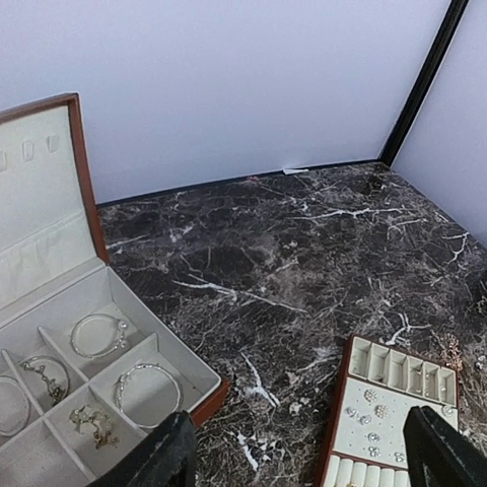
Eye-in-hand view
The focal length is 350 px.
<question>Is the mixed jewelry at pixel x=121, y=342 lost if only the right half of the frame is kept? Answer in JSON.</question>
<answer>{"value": "yes"}</answer>
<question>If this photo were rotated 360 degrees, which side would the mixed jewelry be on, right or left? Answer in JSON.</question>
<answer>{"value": "left"}</answer>
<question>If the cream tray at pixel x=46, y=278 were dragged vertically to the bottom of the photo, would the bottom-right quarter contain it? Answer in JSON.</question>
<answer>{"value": "no"}</answer>
